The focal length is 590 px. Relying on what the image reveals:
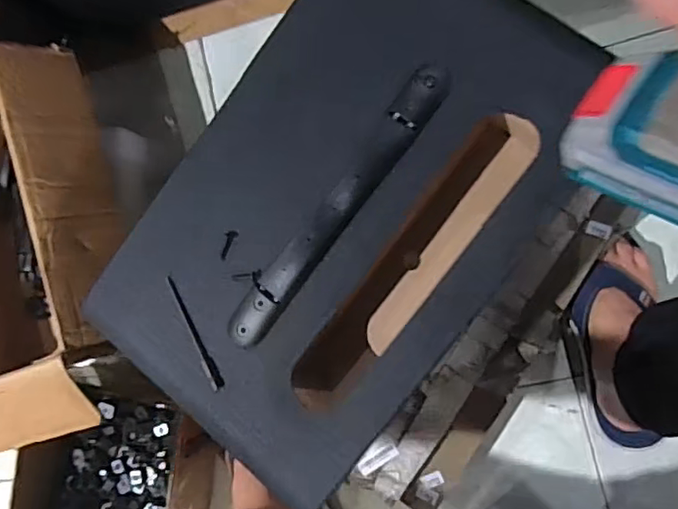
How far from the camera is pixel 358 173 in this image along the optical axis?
442 millimetres

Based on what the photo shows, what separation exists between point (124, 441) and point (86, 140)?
0.432 meters

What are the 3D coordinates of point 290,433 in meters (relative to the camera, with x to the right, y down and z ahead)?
(-0.038, 0.137, 0.458)

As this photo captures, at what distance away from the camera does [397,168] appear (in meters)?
0.450

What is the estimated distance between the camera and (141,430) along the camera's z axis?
864mm

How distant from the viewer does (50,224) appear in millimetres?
674

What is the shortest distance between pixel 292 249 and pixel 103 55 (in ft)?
1.971

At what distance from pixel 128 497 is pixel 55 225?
0.413m

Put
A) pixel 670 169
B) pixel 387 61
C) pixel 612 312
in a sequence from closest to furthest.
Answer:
pixel 670 169 < pixel 387 61 < pixel 612 312

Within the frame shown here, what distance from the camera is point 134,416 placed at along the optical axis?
0.867 meters

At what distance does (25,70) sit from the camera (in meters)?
0.700

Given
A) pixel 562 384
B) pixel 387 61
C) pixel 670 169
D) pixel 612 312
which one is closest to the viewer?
pixel 670 169

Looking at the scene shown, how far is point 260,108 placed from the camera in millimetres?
464

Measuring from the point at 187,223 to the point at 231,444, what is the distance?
18.1cm

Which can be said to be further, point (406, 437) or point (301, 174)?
point (406, 437)

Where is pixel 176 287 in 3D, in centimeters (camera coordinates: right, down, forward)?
(-13.2, 2.7, 47.7)

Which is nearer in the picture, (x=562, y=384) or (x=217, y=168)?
(x=217, y=168)

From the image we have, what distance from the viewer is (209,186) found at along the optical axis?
476 millimetres

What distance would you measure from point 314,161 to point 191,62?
52.5cm

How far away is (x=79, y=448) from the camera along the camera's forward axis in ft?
2.779

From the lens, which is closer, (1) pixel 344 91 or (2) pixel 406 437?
(1) pixel 344 91

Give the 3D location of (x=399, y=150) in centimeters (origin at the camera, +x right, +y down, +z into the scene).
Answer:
(4.5, -7.8, 44.2)
